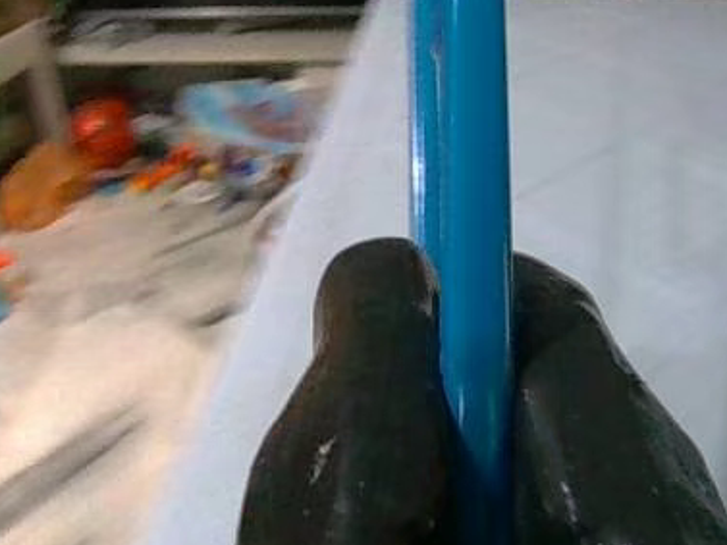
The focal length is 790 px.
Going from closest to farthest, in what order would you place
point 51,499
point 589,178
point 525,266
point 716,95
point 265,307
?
point 525,266 < point 265,307 < point 589,178 < point 716,95 < point 51,499

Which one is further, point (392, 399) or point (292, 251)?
point (292, 251)

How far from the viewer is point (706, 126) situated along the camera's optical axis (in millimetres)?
457

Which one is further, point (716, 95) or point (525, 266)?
point (716, 95)

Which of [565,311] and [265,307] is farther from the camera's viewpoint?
[265,307]

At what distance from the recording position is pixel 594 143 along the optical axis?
1.435 feet

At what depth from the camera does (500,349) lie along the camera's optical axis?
0.069 m

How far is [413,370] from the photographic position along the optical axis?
6.8cm

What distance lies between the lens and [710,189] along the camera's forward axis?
0.383 meters

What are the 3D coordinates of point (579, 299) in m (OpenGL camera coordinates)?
(0.022, -0.003, -0.078)

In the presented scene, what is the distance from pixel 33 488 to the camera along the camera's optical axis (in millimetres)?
1201

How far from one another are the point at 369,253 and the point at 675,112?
445mm

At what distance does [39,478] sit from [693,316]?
1146 millimetres

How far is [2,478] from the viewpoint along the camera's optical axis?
1220 millimetres

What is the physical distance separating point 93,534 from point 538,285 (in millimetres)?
1170

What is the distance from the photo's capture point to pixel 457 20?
75 mm

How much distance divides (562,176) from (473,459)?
35.5cm

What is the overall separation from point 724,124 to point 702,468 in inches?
17.78

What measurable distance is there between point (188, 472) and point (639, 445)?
19.4cm

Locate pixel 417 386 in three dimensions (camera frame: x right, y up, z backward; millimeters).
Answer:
(5, -10, -67)

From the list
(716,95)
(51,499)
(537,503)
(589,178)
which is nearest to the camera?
(537,503)

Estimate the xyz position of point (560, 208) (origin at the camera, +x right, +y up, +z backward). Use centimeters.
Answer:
(9.4, 3.1, -37.0)

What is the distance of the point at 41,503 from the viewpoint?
1.174 meters
